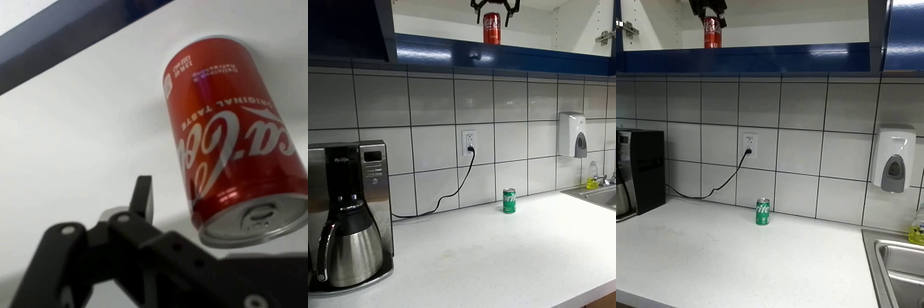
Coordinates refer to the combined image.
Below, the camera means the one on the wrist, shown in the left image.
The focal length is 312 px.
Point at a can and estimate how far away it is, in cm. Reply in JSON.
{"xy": [230, 124], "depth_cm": 14.9}
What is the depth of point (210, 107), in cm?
15.6
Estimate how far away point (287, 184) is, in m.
0.135
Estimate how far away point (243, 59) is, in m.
0.177
